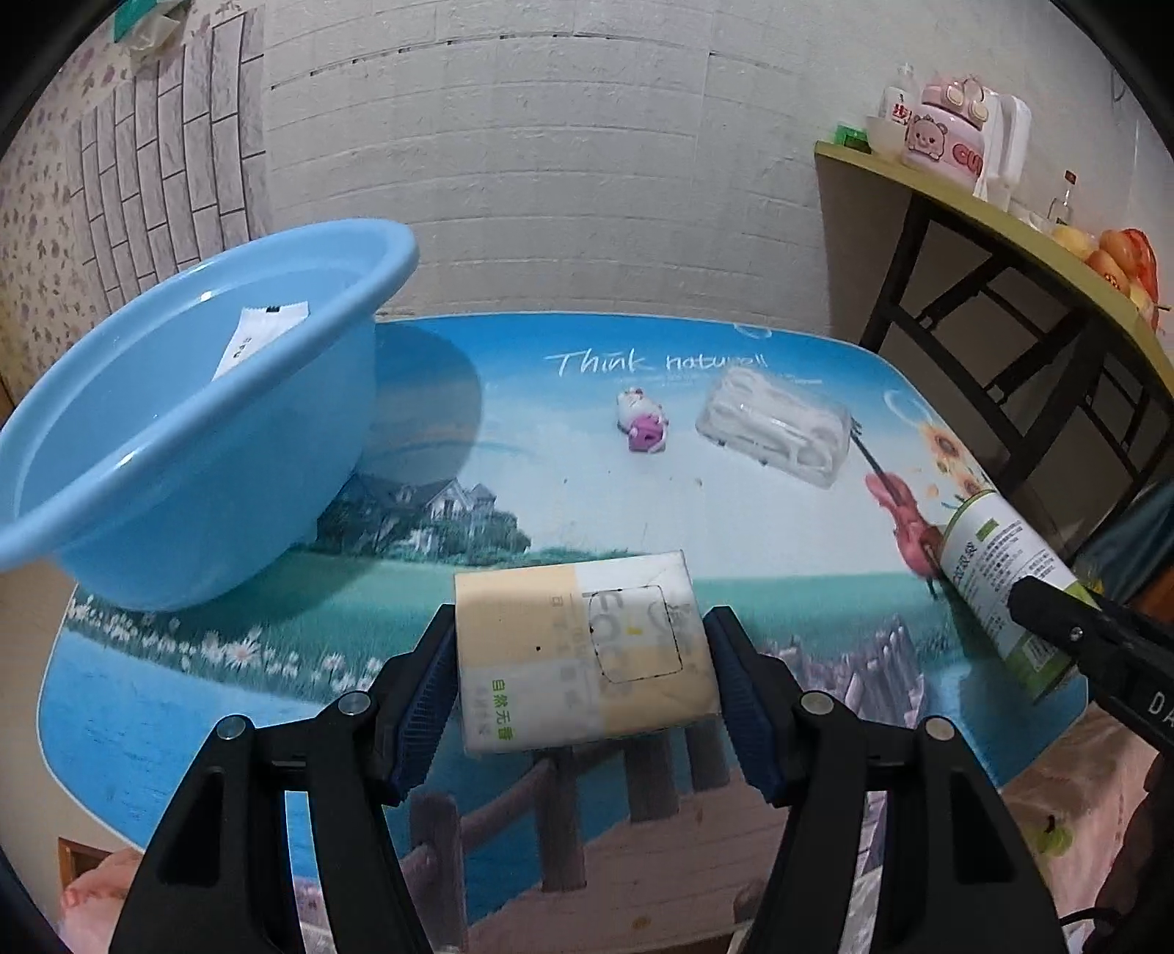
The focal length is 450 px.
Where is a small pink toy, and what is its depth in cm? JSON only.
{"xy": [642, 419], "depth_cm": 21.0}
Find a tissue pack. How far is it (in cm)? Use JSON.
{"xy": [569, 654], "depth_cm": 10.1}
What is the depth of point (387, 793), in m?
0.059
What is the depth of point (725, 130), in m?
0.498
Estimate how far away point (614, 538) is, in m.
0.178
